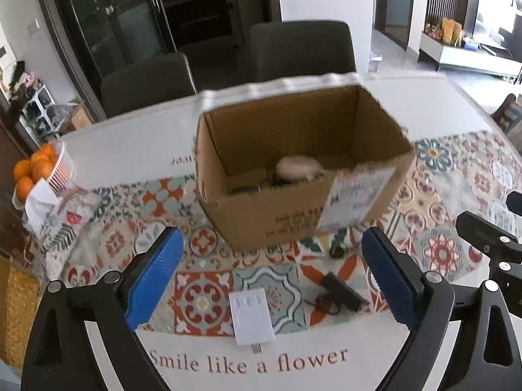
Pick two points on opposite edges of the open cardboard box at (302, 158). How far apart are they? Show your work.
True span ≈ 18.4 cm
Edge pixels: (290, 94), (317, 228)
Span in pixels = √((317 − 290)² + (228 − 94)²) = 137 px
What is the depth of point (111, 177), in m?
0.46
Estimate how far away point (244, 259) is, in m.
0.32
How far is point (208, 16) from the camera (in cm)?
267.1
